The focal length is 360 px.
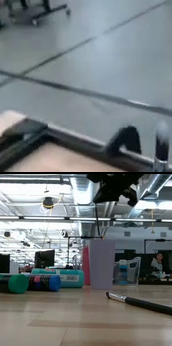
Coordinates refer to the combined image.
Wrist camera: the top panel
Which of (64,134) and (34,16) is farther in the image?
(34,16)

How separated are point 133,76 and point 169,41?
798 mm

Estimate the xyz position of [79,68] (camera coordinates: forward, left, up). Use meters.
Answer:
(3.277, 0.050, 0.151)

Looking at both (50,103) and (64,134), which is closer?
(64,134)

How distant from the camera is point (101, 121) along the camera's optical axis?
93.08 inches

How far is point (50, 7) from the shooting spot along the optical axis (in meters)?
5.088

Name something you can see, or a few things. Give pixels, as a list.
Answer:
- handle (161, 150)

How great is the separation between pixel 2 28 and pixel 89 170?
14.996 feet

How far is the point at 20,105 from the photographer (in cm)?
281.0

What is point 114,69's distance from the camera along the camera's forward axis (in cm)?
311.5

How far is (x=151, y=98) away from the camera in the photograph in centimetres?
254.2

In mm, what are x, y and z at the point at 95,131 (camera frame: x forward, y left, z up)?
(2276, -67, -291)

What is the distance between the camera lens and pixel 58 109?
2.640 metres

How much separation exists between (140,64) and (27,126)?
2.522m

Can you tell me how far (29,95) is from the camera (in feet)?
9.606

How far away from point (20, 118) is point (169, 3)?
13.989ft

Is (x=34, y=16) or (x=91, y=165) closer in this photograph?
(x=91, y=165)

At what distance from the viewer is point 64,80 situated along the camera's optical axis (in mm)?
3075
